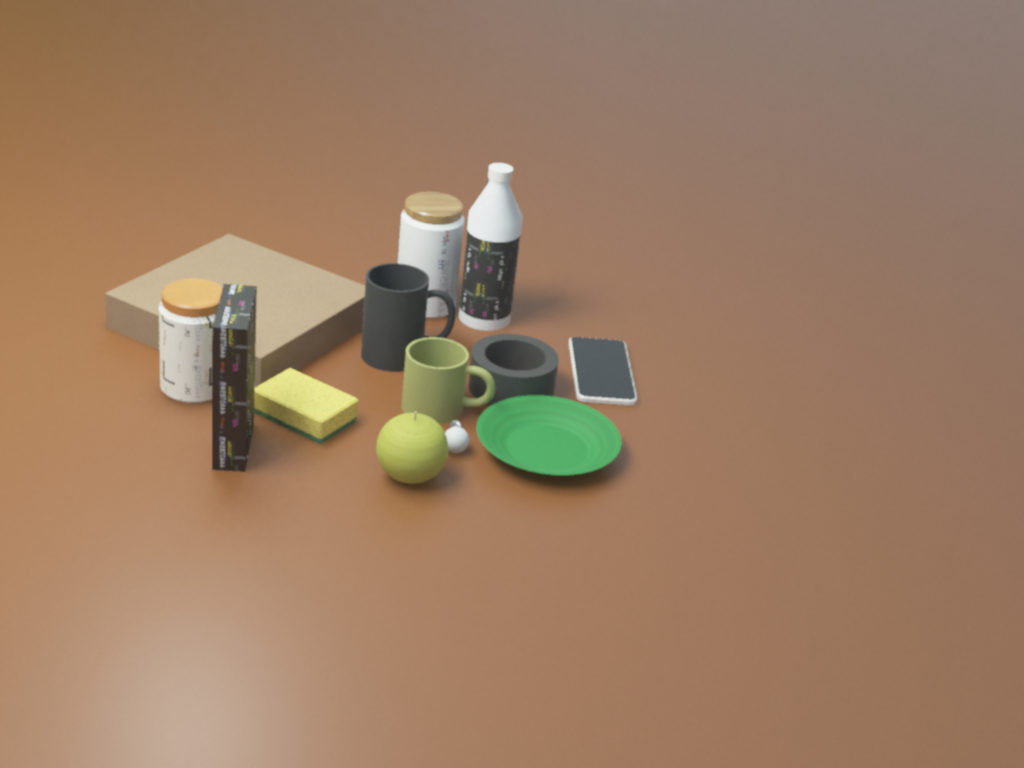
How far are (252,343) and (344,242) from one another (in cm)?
56.1

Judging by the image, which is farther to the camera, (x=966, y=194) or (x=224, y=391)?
(x=966, y=194)

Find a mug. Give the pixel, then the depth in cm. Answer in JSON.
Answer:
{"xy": [440, 380], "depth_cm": 170.8}

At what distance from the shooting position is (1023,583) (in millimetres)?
1588

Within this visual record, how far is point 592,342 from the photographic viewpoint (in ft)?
6.349

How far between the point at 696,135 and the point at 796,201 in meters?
0.298

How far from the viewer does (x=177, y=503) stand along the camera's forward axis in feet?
5.088

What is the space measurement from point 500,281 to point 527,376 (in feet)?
0.662

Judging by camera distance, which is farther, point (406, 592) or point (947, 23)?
point (947, 23)

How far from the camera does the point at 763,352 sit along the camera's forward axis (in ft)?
6.494

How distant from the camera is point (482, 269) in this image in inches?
75.06

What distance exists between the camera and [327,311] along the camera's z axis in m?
1.845

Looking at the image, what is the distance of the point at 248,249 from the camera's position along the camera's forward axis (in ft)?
6.463

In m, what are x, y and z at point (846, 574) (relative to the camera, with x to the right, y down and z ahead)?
(0.356, 0.203, 1.568)

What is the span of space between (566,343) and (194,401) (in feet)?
1.647

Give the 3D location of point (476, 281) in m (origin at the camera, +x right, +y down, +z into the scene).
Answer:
(-0.046, -0.133, 1.918)

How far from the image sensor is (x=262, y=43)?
9.356 feet

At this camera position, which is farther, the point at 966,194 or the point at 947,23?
the point at 947,23
